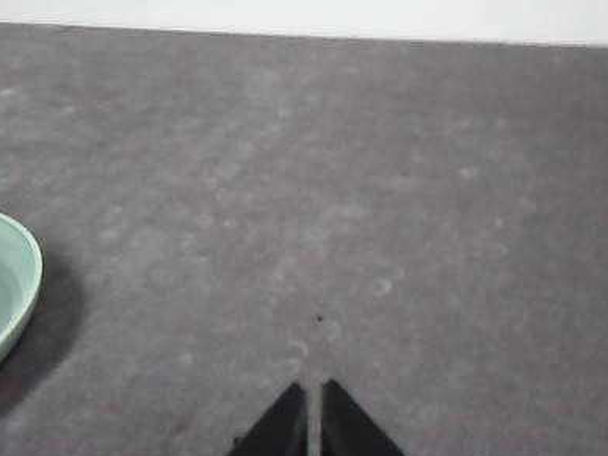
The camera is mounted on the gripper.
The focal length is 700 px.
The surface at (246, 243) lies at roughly 40.5 cm from the camera.
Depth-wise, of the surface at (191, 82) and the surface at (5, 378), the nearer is the surface at (5, 378).
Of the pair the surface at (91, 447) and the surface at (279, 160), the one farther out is the surface at (279, 160).
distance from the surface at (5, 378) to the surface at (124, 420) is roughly 6.6 cm
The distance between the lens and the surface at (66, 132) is 55.7 cm.
